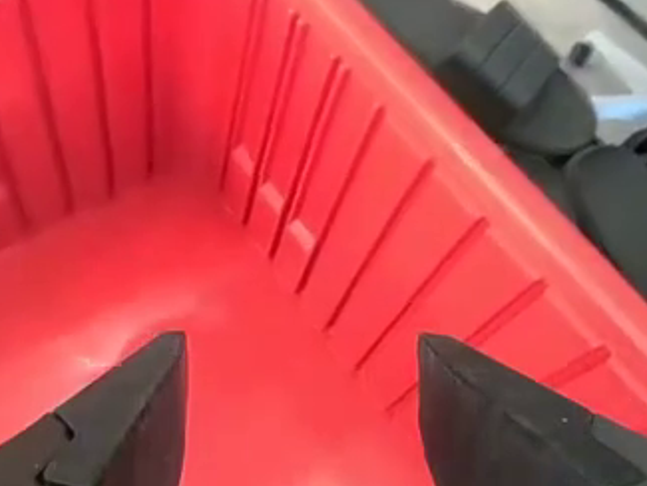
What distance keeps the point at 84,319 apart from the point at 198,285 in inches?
3.00

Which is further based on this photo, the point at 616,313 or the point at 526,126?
the point at 526,126

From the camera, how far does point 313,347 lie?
16.64 inches

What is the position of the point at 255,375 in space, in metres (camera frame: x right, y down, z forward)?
(-0.043, 0.083, 0.402)

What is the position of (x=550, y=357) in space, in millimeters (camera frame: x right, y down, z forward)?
(90, 46, 269)

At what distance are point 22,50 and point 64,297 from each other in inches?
6.33

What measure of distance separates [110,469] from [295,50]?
0.28m

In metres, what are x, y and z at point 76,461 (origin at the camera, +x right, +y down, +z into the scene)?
(-0.024, 0.021, 0.060)

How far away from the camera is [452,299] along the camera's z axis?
0.30 metres

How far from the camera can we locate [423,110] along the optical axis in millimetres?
272

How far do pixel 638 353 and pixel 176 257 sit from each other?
28.6 cm

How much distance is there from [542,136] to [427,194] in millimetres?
293

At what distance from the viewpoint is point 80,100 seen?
35.6cm

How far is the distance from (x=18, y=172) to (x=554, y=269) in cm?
29.5

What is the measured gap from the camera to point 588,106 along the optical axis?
56.5cm

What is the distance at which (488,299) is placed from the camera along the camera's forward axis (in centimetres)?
28.5

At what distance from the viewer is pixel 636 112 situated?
1.79m

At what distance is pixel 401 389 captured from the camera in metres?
0.38

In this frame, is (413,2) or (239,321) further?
(413,2)

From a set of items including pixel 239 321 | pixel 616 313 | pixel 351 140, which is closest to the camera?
pixel 616 313

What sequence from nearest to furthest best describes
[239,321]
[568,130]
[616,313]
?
1. [616,313]
2. [239,321]
3. [568,130]

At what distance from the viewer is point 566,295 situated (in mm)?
251
